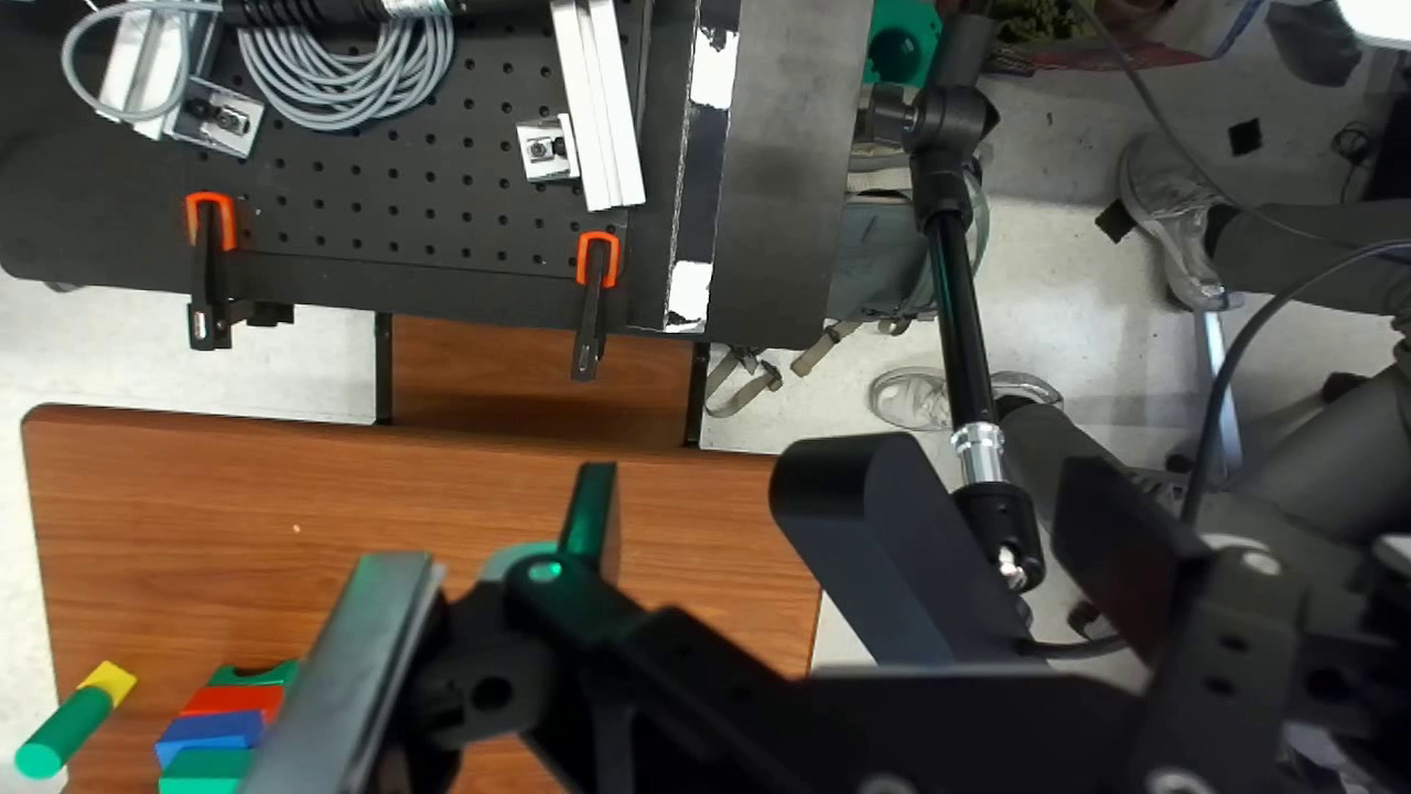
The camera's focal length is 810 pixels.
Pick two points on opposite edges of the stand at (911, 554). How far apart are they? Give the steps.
Actual span ≈ 4.2 cm
Edges: (836, 604), (963, 520)
Span in the image = √((963 − 836)² + (604 − 520)²) = 152 px
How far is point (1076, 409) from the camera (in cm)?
147.1
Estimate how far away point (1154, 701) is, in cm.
8.2
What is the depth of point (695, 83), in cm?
56.1
